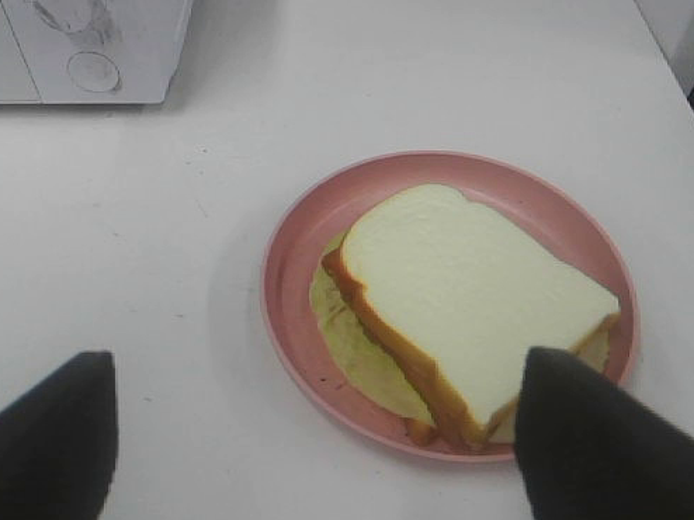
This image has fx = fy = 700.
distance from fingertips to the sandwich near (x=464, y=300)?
around 25.3 cm

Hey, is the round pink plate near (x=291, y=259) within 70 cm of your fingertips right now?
yes

